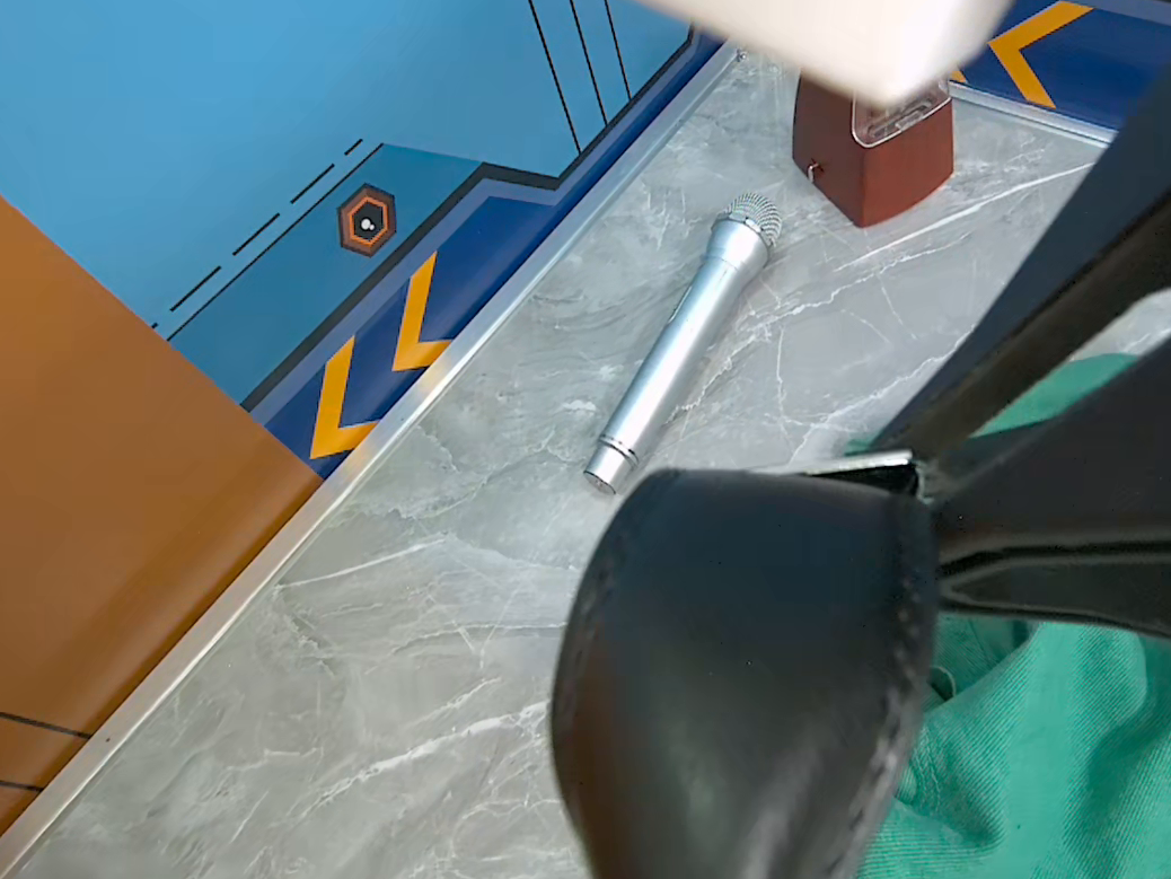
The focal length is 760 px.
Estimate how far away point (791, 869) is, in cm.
6.2
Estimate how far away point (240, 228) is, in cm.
44.3
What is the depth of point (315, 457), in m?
0.553
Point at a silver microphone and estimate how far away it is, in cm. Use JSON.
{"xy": [748, 223], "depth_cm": 54.8}
